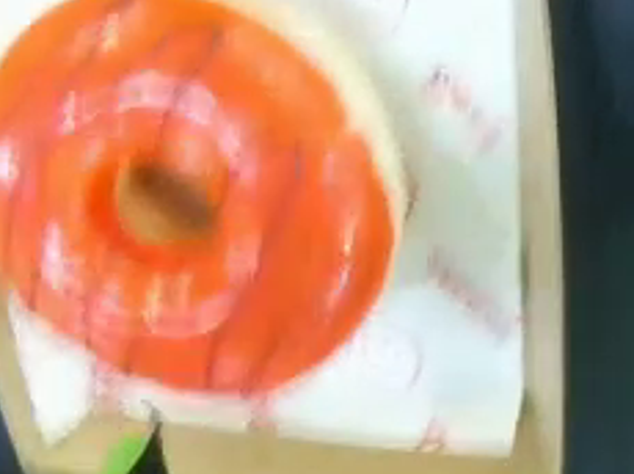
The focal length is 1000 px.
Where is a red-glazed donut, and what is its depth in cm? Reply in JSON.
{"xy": [186, 169], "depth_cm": 18.7}
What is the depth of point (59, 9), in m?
0.18
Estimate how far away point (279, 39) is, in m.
0.18
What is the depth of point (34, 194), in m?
0.19
